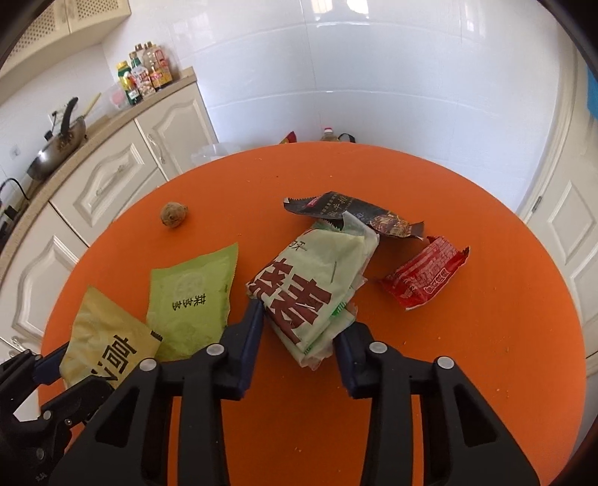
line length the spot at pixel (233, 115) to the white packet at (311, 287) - 1091 mm.
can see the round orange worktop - Yep.
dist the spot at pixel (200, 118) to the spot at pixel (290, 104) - 431 mm.
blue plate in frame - Nope.
